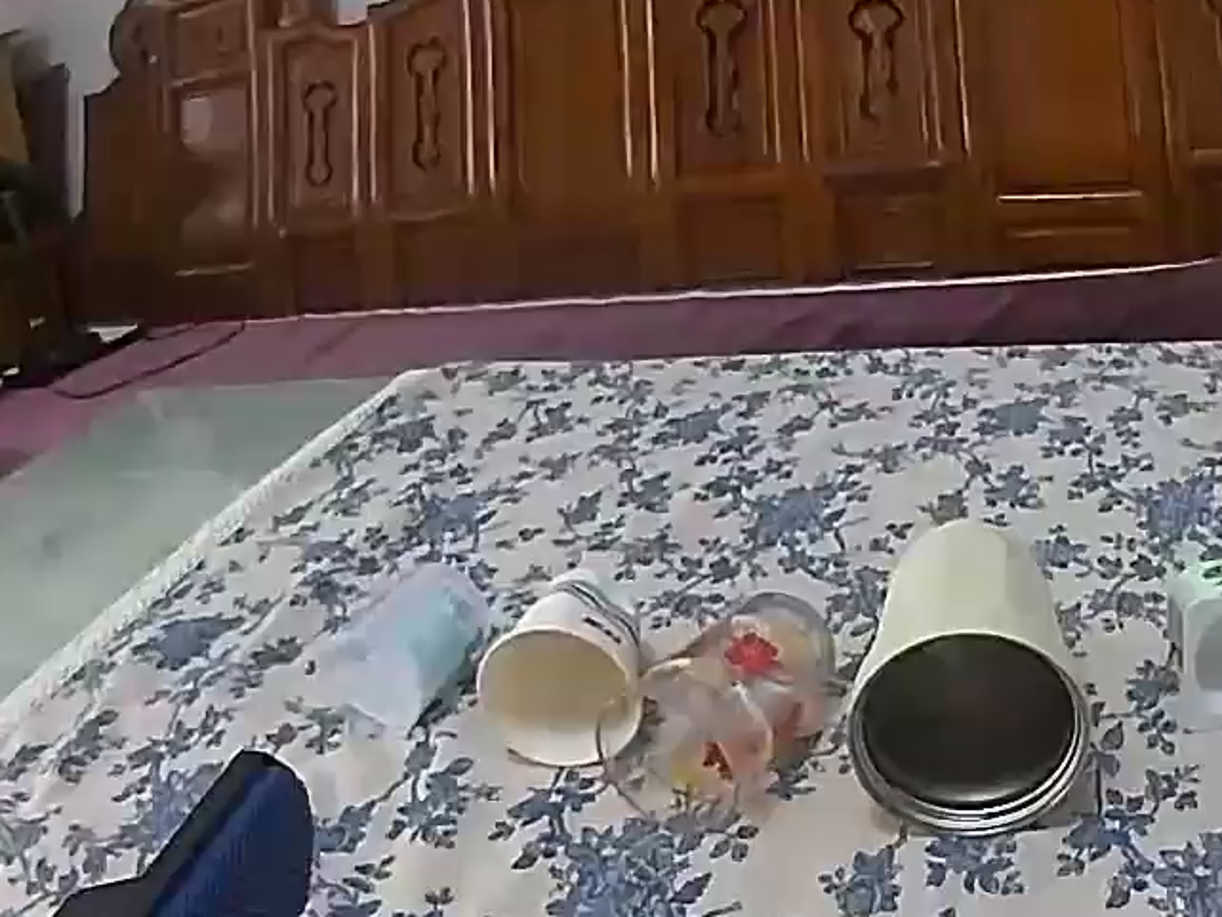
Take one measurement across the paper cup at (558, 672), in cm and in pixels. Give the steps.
Actual size ~ 7.2 cm
Edge pixels: (511, 629), (631, 738)
Apparent size = sqrt((631 - 511)**2 + (738 - 629)**2) = 162 px
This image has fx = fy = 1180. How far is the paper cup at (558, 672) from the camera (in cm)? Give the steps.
Distance = focal length * actual size / apparent size = 1180 * 7.2 / 162 = 52.4 cm
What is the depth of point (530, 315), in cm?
161.7
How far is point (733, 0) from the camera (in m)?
1.579
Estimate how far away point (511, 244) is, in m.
1.714
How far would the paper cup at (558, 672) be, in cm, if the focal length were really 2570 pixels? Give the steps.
Distance = focal length * actual size / apparent size = 2570 * 7.2 / 162 = 114.2 cm
